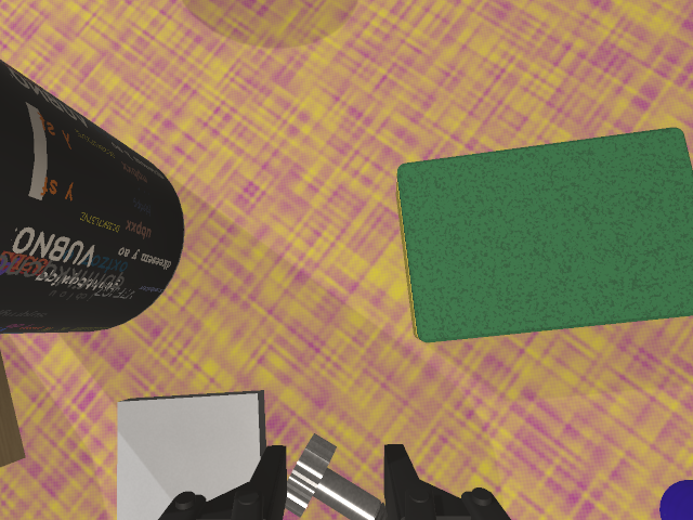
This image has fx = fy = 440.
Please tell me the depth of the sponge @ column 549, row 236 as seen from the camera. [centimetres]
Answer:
It's roughly 13.4 cm from the lens.
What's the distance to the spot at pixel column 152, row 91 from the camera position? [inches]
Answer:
Depth: 7.3 in.
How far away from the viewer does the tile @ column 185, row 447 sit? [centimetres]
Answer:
It's about 15.5 cm away.
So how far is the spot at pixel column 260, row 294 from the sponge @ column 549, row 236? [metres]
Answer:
Best guess: 0.103 m.
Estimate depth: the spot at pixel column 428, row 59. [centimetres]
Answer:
The camera is 17.7 cm from the spot at pixel column 428, row 59.
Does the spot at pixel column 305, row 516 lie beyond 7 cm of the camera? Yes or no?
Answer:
Yes.
